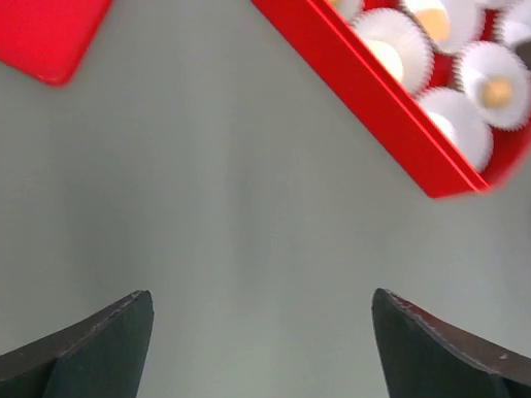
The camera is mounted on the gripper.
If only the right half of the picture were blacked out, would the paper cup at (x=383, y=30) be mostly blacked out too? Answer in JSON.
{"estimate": "yes"}

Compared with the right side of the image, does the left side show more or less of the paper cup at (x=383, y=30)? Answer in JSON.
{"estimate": "less"}

